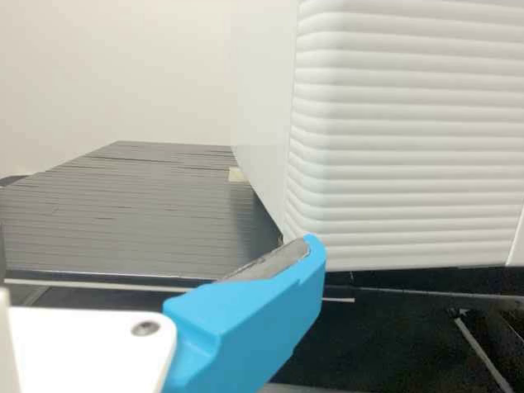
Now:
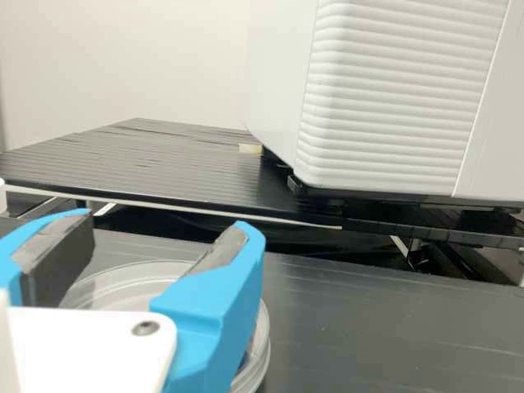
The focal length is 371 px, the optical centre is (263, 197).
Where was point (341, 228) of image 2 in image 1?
[354, 300]
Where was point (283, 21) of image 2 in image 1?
[261, 35]
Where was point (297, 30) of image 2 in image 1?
[278, 50]
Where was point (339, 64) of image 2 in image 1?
[336, 105]
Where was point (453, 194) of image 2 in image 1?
[508, 263]
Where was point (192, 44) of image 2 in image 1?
[174, 54]
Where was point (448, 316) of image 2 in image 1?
out of view
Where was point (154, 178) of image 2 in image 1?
[115, 240]
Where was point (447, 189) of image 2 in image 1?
[498, 257]
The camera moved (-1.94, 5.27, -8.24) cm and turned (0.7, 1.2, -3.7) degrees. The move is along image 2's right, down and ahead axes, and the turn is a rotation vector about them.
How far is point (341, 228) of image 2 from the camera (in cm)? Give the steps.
Match in image 1: (354, 300)
Lens distortion: small
Without the rotation = (354, 300) rotated by (-0.7, -1.2, 3.7) degrees = (339, 310)
Disparity in y = 310 − 228 = 82 px
Pixels from centre = 310 − 197 = 113 px
Depth = (focal length × move down − pixels from centre × move ahead) / disparity = (371 × 5.27 − 113 × (-8.24)) / 82 = (1955.17 − (-931.12)) / 82 = 2886.29 / 82 = 35.2 cm
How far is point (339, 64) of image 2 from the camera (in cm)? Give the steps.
Match in image 1: (336, 105)
Lens distortion: small
Without the rotation = (336, 105) rotated by (-0.7, -1.2, 3.7) degrees = (333, 115)
Disparity in y = 115 − 64 = 51 px
Pixels from centre = 115 − 197 = -82 px
Depth = (focal length × move down − pixels from centre × move ahead) / disparity = (371 × 5.27 − (-82) × (-8.24)) / 51 = (1955.17 − 675.68) / 51 = 1279.49 / 51 = 25.1 cm
